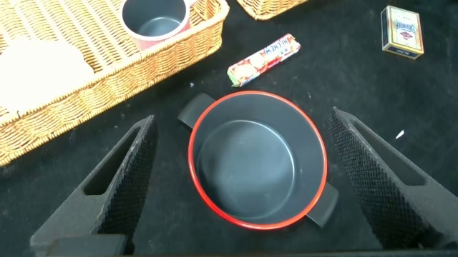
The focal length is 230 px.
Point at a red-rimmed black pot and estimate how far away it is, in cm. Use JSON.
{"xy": [258, 160], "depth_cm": 30.1}
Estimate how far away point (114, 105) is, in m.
0.305
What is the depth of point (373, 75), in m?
0.385
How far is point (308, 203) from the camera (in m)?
0.230
